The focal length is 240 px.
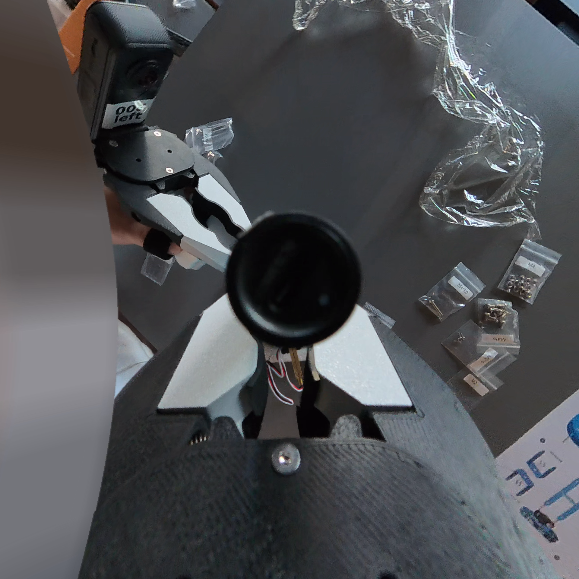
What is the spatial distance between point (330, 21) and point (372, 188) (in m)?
0.196

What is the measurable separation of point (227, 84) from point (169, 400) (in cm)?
36.8

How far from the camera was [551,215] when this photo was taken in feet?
0.868

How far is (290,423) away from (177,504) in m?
0.300

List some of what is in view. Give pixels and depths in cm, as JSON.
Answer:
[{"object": "dark table", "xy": [313, 110], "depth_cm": 28.8}, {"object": "printed instruction sheet", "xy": [548, 489], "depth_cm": 27.5}]

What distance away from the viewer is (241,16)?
0.291 metres

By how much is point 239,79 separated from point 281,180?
0.132 meters

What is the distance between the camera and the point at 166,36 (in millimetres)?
147

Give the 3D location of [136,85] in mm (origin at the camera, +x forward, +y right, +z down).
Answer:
(162, -102, -136)

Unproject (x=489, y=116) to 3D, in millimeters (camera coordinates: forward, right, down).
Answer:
(246, 203, -176)

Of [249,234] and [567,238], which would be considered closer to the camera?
[249,234]

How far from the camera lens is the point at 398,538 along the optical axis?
40mm

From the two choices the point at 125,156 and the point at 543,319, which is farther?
the point at 543,319

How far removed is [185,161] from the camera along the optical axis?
21.8cm

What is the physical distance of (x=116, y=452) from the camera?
2.17 inches

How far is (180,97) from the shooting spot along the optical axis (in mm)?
306

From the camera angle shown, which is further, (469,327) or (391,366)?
(469,327)

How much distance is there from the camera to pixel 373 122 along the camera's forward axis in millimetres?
281
